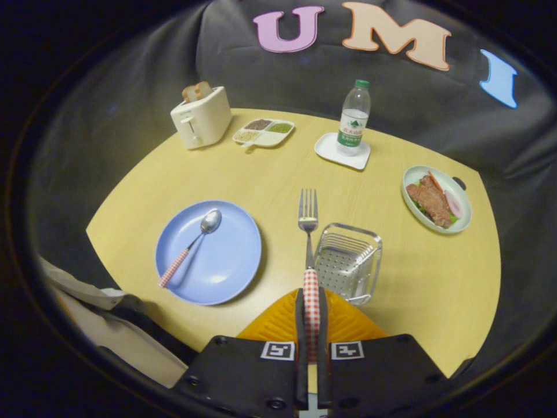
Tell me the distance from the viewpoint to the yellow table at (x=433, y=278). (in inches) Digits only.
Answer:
9.5
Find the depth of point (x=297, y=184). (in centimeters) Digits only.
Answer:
40.4
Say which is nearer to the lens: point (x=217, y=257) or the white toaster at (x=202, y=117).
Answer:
point (x=217, y=257)
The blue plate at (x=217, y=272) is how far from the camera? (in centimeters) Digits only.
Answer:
30.5
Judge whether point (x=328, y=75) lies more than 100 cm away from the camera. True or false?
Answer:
False.
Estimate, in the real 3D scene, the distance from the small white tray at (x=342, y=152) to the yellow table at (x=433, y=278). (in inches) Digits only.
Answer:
15.3
